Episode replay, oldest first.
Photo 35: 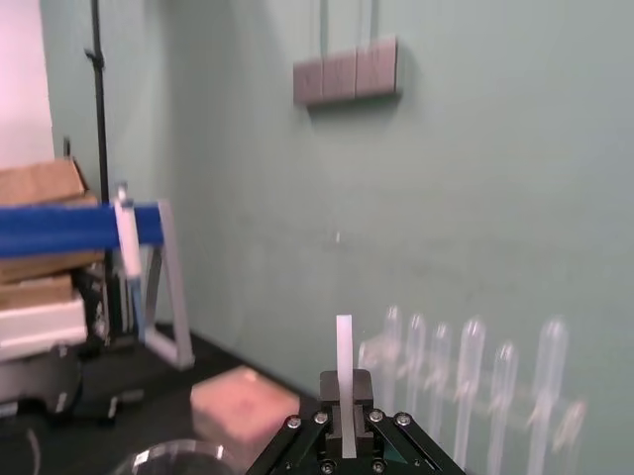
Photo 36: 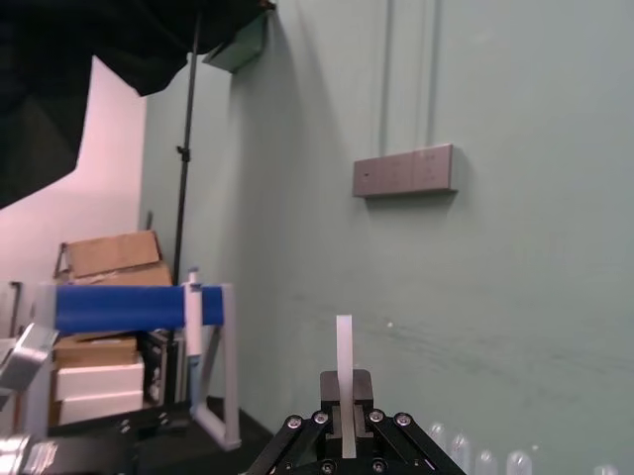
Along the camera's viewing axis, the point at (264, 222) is 1.3 meters out.
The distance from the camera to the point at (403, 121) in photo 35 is 0.7 meters.
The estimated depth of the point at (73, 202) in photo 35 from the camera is 1.6 meters.
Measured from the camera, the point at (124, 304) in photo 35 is 1.4 meters away.
